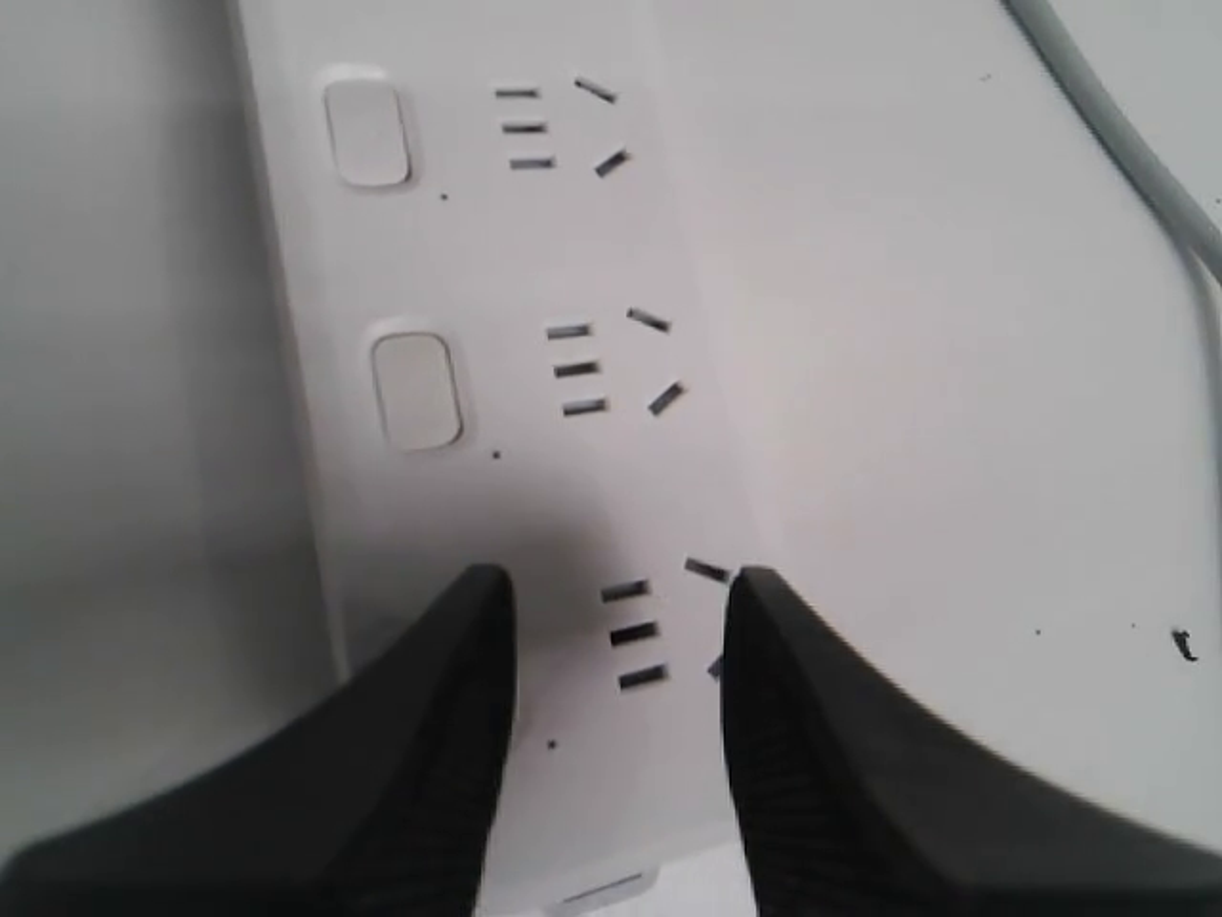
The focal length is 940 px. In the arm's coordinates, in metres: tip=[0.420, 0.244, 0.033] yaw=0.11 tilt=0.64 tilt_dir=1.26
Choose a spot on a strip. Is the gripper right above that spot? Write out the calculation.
Strip: pixel (569, 331)
Where the gripper would land: (572, 676)
Offset right in the picture ~ -0.001 m
Offset up in the picture ~ 0.055 m
Picture right, in the arm's axes = (cos(yaw), sin(yaw)) = (cos(0.11), sin(0.11)) = (0.994, 0.110)
Picture up, in the arm's axes = (-sin(yaw), cos(yaw)) = (-0.110, 0.994)
Move = offset right * picture right + offset up * picture up = -0.001 * (0.994, 0.110) + 0.055 * (-0.110, 0.994) = (-0.007, 0.055) m
Goal = tip + move = (0.420, 0.244) + (-0.007, 0.055) = (0.413, 0.299) m
Length of the move = sqrt((-0.007)**2 + 0.055**2) = 0.055 m
Lined up (within 0.02 m)? 0.055 >= 0.02, so no
